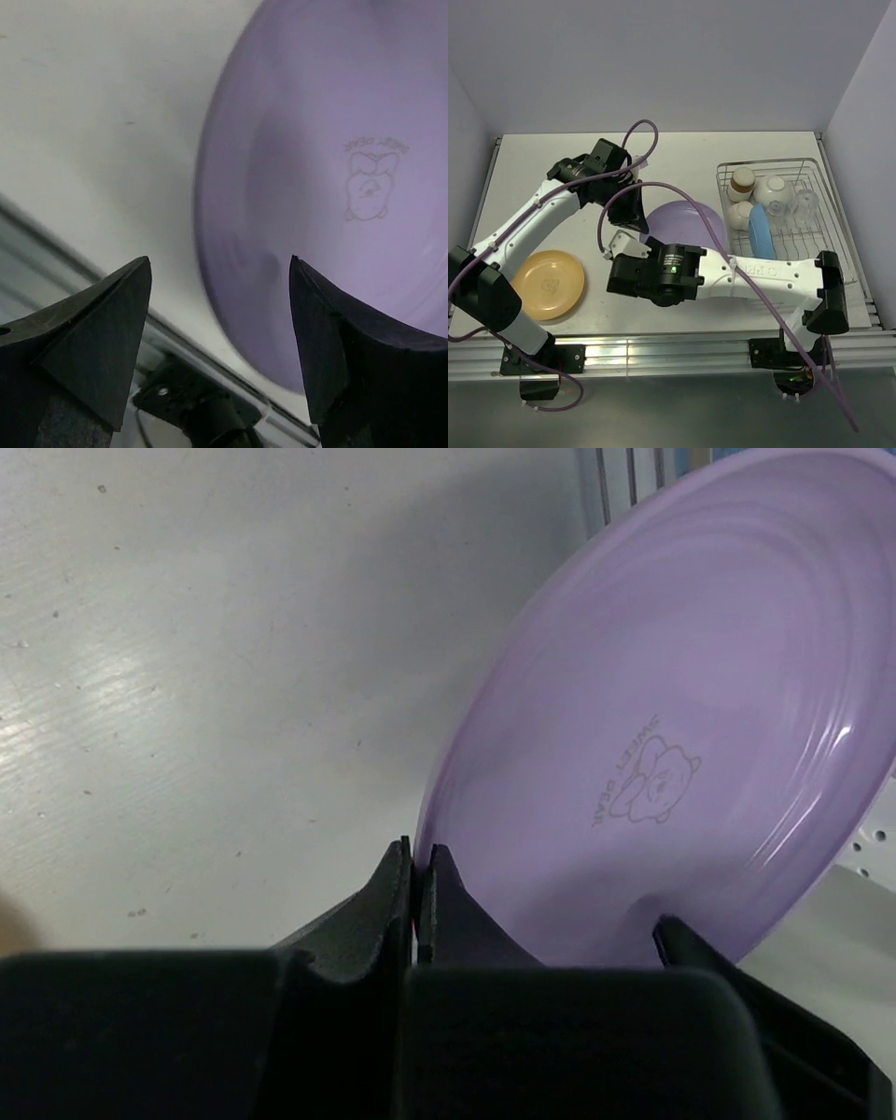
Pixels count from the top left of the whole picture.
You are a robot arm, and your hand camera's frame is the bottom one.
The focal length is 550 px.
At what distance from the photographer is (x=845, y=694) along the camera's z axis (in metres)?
0.196

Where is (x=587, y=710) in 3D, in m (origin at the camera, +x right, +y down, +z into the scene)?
(0.040, -0.022, 0.156)

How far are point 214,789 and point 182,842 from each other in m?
0.037

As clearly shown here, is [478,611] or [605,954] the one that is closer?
[605,954]

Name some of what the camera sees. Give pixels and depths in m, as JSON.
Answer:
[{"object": "plate", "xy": [672, 728], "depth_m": 0.177}]

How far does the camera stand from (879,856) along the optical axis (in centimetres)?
38.7

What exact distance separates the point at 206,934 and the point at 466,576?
28.0cm

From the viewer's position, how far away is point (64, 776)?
268 mm

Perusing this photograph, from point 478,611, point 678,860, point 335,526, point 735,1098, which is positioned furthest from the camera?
point 478,611

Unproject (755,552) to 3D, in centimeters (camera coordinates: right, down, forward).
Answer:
(8.2, -6.3, 14.4)

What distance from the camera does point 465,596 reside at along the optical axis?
1.115 ft

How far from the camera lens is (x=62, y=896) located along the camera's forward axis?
11.57 inches

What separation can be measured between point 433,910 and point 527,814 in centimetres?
7.6

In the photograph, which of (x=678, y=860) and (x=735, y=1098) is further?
(x=678, y=860)

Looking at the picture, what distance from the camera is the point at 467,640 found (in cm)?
35.5

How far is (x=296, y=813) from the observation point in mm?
346

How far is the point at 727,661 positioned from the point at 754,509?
0.048 m

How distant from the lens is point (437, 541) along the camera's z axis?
0.313 m
